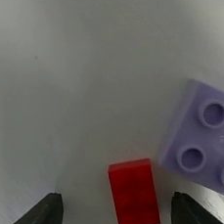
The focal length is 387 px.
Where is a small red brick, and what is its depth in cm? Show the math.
Position in the image: (133, 193)
Edge pixels: (112, 198), (156, 191)
Size in the image = sqrt((156 - 112)**2 + (198 - 191)**2) = 45 px
Real size ~ 1.6 cm
Depth = focal length * real size / size in the image = 387 * 1.6 / 45 = 13.8 cm
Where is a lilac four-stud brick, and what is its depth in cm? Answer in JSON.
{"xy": [221, 141], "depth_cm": 12.5}
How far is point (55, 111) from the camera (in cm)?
14.2
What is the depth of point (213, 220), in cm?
11.2
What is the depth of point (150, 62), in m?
0.138
